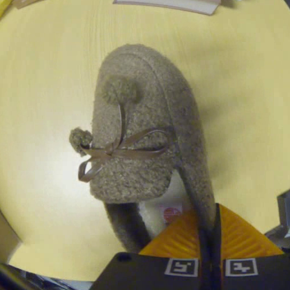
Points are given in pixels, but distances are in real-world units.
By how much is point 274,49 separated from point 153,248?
0.358 metres

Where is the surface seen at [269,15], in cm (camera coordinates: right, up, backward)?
(21.5, 30.7, -22.8)

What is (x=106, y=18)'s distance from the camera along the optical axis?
219mm

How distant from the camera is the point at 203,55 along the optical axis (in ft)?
0.737

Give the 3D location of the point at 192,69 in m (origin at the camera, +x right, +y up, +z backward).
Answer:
(0.056, 0.114, -0.224)

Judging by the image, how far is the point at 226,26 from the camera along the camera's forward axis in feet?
0.739

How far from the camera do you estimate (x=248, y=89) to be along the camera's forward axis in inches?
8.93

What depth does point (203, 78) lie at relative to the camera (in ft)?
0.738

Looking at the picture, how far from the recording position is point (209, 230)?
0.329 feet

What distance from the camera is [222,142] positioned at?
226 millimetres

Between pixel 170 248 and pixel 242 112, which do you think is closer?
pixel 170 248

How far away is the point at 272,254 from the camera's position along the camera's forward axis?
0.061m

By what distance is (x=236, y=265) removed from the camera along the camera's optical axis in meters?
0.057

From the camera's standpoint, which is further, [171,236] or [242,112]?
[242,112]

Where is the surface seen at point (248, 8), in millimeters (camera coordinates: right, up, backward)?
(163, 304, -226)

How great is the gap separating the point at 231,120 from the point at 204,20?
19.1 cm

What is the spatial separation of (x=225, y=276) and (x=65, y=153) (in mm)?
214

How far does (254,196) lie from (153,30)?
0.313 m

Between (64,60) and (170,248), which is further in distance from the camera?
(64,60)

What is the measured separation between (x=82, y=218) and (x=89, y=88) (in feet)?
0.596

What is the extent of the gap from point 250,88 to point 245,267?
0.258 m
